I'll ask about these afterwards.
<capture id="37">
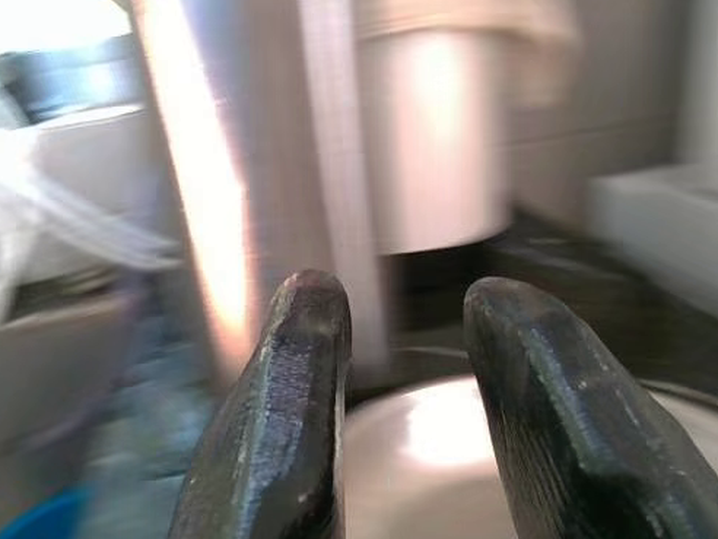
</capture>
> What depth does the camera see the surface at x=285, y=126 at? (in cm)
Around 24.1 cm.
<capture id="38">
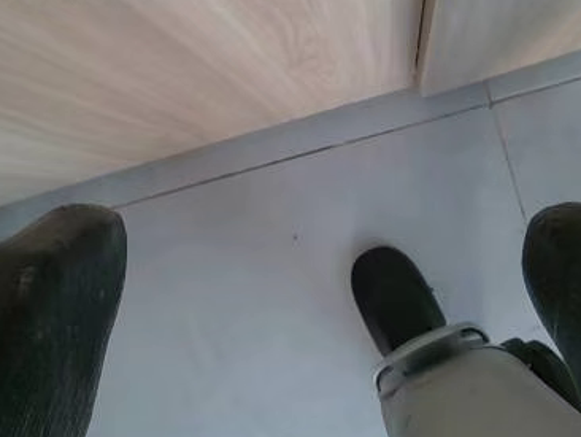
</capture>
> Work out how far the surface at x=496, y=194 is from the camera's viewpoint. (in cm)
Around 63.2 cm.
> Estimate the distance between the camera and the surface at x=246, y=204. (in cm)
Around 66.7 cm.
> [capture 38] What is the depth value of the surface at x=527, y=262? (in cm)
Around 10.2 cm.
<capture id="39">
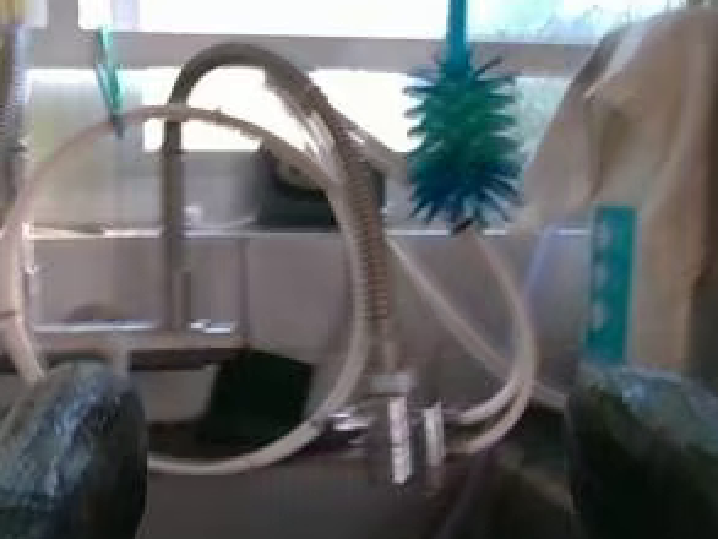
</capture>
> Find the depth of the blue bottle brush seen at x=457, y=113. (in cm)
Around 49.4 cm.
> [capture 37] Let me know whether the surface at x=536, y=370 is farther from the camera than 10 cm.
No.
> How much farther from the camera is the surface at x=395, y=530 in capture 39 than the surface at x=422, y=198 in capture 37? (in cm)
22.6 cm.
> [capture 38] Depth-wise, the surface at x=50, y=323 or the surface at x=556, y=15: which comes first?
The surface at x=50, y=323.
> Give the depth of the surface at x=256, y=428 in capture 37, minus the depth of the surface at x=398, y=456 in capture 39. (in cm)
-38.5 cm.
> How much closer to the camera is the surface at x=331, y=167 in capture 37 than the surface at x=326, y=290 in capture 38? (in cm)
40.9 cm.
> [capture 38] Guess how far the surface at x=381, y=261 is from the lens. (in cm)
Around 63.3 cm.
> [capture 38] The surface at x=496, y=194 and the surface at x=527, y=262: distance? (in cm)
Around 55.6 cm.
